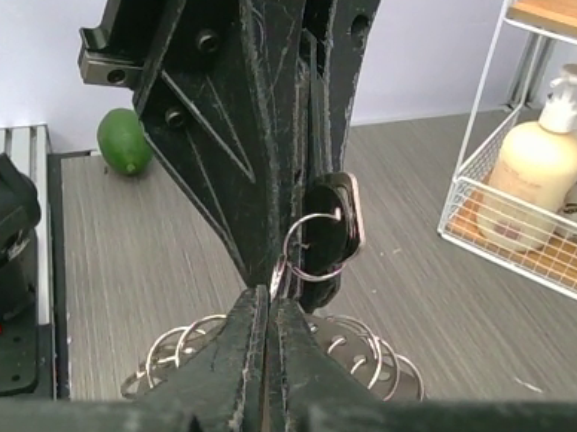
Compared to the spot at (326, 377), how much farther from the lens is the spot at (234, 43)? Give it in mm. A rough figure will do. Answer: 81 millimeters.
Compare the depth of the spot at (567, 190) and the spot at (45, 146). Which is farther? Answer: The spot at (45, 146).
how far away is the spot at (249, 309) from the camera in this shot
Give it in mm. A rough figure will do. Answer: 126 millimeters.
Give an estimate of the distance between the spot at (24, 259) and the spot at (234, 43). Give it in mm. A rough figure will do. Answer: 399 millimeters.
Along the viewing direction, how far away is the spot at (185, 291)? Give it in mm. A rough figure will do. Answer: 547 millimeters.
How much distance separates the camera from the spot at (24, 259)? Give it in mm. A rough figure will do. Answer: 497 millimeters.
